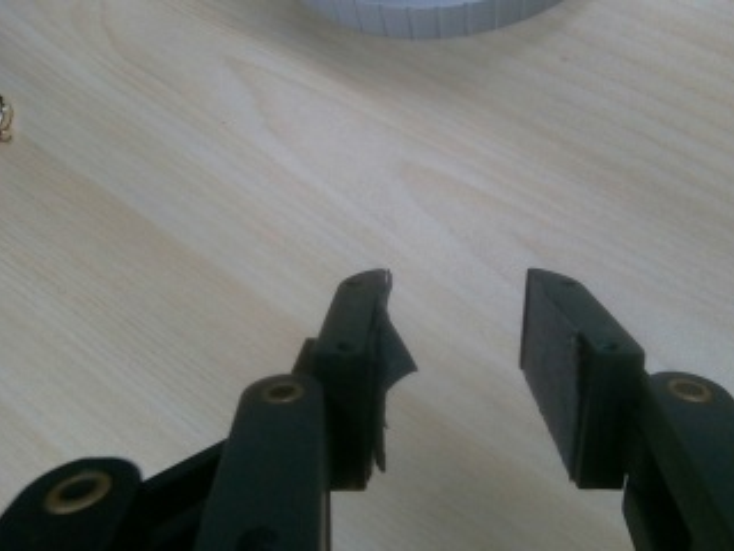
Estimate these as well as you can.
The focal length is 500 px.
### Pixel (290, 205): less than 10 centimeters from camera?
No

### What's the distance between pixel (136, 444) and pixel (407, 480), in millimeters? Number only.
91

